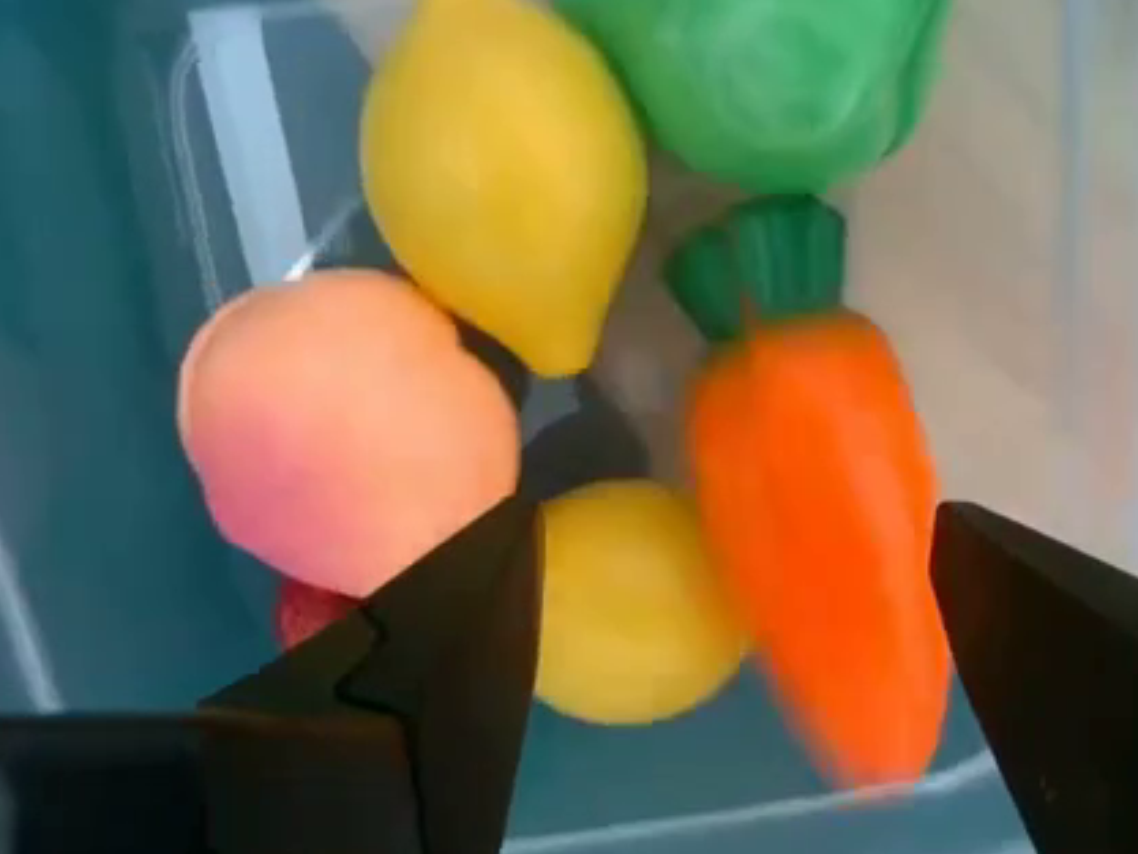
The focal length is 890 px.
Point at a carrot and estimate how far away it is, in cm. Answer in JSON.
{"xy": [806, 437], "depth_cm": 13.5}
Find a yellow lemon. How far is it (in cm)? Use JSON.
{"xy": [503, 156], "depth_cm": 12.2}
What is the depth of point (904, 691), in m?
0.144
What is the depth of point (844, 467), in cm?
13.6
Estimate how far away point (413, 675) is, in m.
0.064
